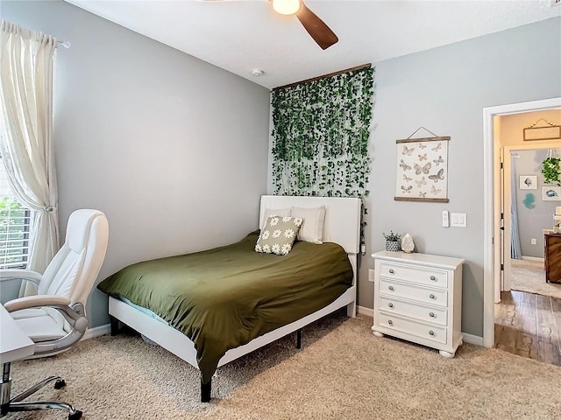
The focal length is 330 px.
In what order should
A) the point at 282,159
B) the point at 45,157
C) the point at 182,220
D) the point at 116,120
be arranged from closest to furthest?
1. the point at 45,157
2. the point at 116,120
3. the point at 182,220
4. the point at 282,159

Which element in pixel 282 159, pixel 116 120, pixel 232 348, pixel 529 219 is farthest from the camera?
pixel 529 219

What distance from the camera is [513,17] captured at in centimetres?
256

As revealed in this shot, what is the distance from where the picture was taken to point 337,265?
3193 mm

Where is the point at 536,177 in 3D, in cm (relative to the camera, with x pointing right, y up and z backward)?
(529, 68, -677)

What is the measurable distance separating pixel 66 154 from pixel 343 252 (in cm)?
264

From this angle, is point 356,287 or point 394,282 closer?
point 394,282

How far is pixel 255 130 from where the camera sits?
4.23m

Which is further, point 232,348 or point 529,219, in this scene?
point 529,219

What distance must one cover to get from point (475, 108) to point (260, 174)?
2488mm

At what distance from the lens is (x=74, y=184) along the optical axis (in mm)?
2660

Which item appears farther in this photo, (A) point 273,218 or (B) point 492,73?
(A) point 273,218

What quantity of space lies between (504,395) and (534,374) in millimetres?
454

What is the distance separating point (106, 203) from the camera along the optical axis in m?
2.84

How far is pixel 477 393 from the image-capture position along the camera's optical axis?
6.89ft

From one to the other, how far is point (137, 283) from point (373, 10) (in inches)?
109

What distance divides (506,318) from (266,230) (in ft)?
8.97

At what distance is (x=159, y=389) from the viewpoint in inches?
81.3

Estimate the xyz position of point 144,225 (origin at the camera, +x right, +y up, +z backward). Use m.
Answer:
(-1.29, -0.15, -3.09)

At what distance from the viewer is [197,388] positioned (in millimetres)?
2088

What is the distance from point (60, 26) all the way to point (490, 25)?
3452mm

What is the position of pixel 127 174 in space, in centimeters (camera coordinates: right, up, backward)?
(-139, 32, -297)

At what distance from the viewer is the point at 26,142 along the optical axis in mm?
2365
